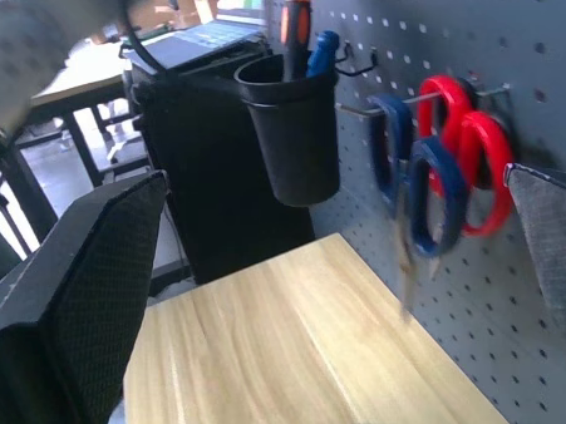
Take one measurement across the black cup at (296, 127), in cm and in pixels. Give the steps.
Actual size ≈ 6.3 cm
Edge pixels: (259, 141), (333, 115)
Apparent size = √((333 - 259)² + (141 - 115)²) = 78 px
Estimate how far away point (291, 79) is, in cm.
36.7
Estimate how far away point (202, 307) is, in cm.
57.2
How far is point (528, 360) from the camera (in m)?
0.318
